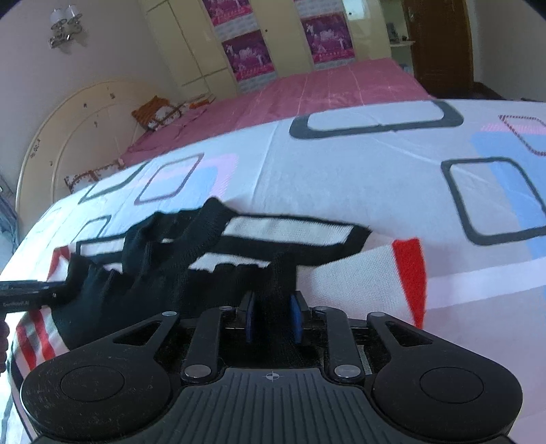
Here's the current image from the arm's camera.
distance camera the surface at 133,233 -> Roughly 28.4 cm.
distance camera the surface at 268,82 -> Roughly 206.5 cm.
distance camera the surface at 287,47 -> Roughly 179.2 cm.
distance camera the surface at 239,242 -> Roughly 21.6 cm.
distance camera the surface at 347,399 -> Roughly 4.7 cm.
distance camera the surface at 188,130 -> Roughly 150.1 cm.
